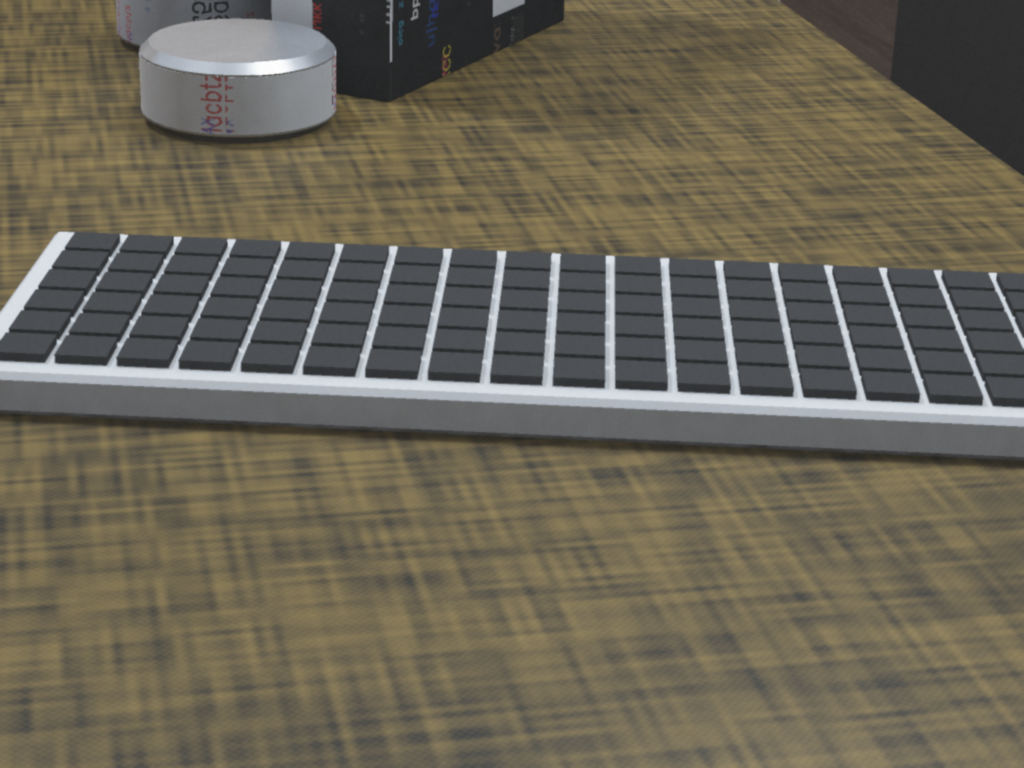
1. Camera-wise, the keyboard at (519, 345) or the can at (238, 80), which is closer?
That's the keyboard.
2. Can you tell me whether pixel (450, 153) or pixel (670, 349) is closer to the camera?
Pixel (670, 349), by the look of it.
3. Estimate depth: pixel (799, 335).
It's 693 mm away.
